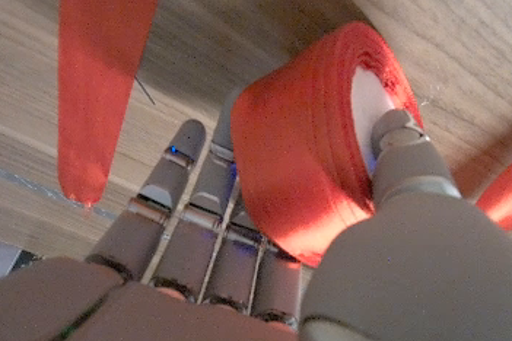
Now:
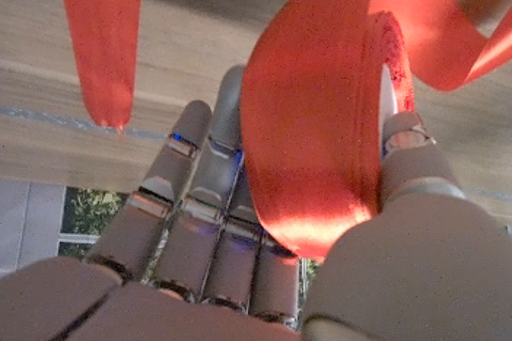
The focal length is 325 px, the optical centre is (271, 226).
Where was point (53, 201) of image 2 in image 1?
[1, 262]
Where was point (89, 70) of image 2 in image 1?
[69, 145]
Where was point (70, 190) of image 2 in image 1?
[25, 254]
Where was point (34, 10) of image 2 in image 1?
[28, 86]
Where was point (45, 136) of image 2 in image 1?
[12, 196]
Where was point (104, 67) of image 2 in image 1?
[83, 147]
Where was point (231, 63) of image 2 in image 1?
hidden
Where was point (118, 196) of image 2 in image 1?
hidden
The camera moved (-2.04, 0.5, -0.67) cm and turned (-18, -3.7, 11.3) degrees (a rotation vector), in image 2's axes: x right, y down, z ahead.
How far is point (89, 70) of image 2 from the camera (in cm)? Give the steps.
Same point in image 1: (69, 145)
Lens distortion: small, but non-square pixels can throw off triangulation
Estimated depth ≈ 24.3 cm
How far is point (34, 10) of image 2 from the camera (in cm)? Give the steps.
Same point in image 1: (28, 86)
Lens distortion: small, but non-square pixels can throw off triangulation
Estimated depth ≈ 19.2 cm
